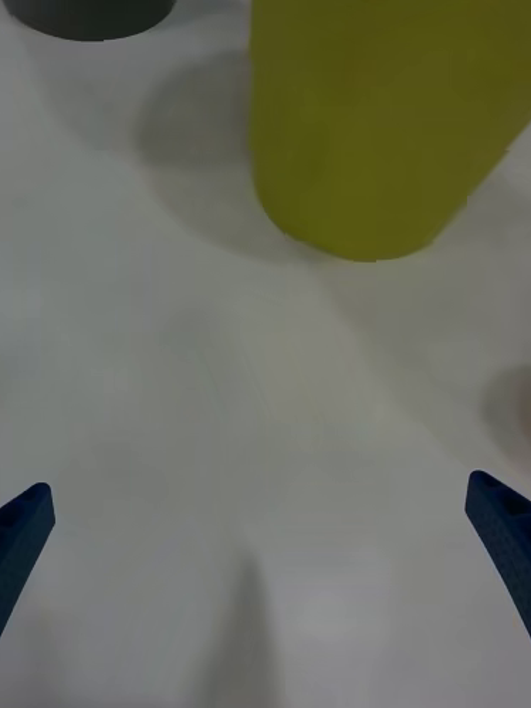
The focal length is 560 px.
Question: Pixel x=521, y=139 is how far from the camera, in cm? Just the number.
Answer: 46.2

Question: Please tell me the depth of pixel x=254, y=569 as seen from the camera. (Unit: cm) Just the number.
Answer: 28.6

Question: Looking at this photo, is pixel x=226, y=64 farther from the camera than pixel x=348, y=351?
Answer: Yep.

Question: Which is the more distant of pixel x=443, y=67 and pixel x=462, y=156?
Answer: pixel x=462, y=156

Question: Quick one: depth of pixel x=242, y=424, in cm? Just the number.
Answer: 32.2

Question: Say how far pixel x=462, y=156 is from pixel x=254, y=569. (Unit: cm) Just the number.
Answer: 24.2

